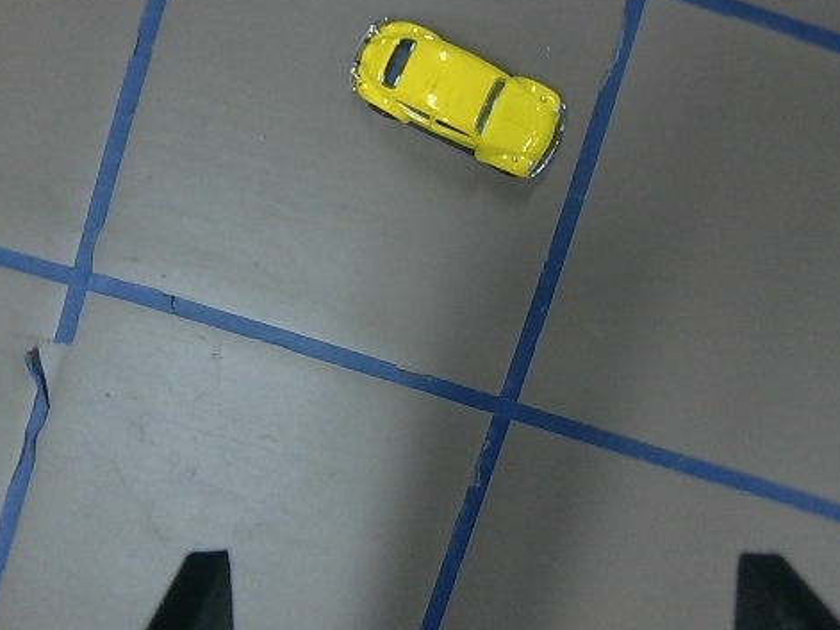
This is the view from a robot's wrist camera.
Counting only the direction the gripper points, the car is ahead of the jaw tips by 10.6 inches.
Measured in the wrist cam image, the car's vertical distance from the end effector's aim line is 5.0 inches up.
